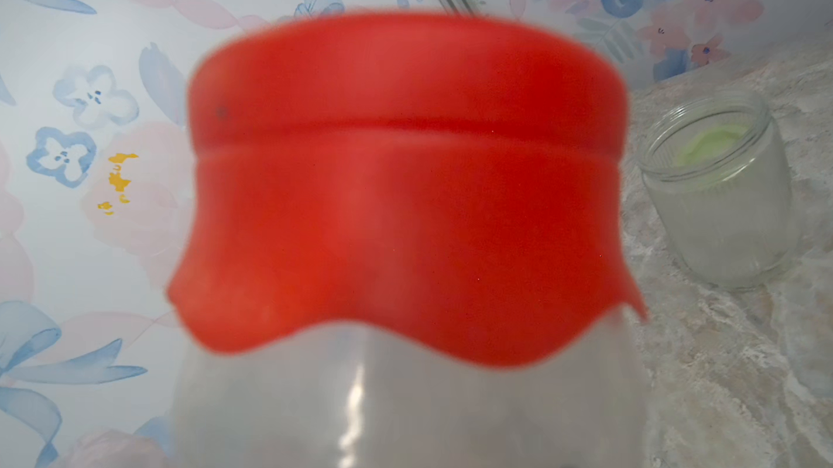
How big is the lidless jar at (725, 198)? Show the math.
Physical size: about 14.2 cm
Endpoints: (693, 101), (753, 284)
Size in pixels = sqrt((753 - 693)^2 + (284 - 101)^2) = 193 px
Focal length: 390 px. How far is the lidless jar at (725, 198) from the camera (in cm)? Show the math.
Depth = focal length * physical size / size in pixels = 390 * 14.2 / 193 = 28.7 cm
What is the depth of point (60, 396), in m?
0.44
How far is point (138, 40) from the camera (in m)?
0.48
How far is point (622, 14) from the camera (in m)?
0.58
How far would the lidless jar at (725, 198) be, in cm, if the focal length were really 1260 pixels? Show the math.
Depth = focal length * physical size / size in pixels = 1260 * 14.2 / 193 = 92.7 cm
